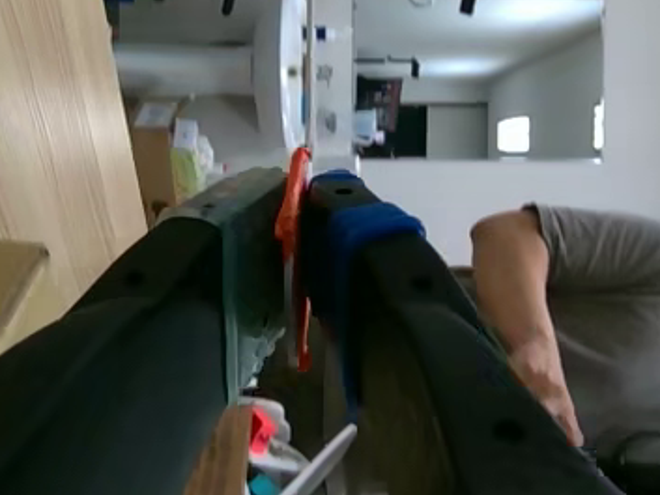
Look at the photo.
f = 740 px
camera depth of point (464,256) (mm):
2567
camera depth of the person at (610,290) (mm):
985
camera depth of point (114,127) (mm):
551
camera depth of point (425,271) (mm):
93
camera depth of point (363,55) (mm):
2603
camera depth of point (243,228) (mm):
105
